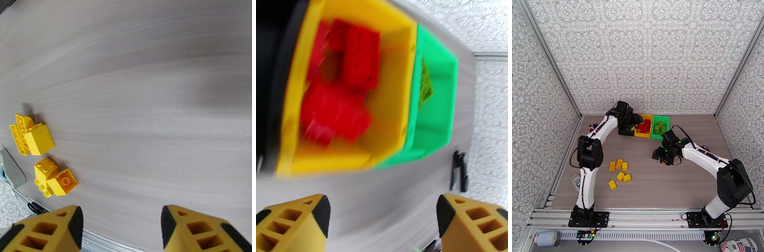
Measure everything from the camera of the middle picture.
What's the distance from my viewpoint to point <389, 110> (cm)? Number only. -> 18.7
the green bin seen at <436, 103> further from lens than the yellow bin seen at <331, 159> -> Yes
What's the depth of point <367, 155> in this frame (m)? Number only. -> 0.191
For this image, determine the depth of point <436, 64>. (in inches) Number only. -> 10.4
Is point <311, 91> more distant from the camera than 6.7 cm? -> Yes
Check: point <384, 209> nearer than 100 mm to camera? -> No
